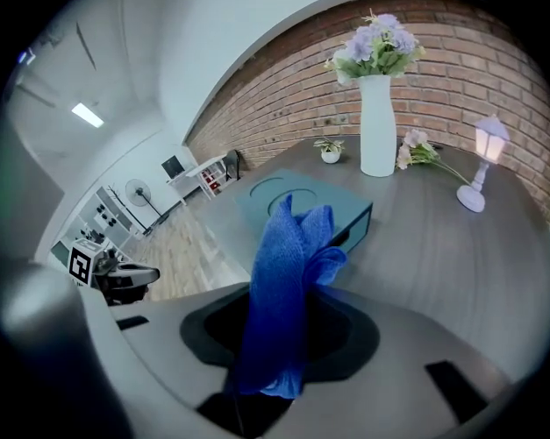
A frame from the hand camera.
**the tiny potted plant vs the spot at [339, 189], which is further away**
the tiny potted plant

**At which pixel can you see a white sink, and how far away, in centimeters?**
no white sink visible

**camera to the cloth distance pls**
approx. 7.6 cm

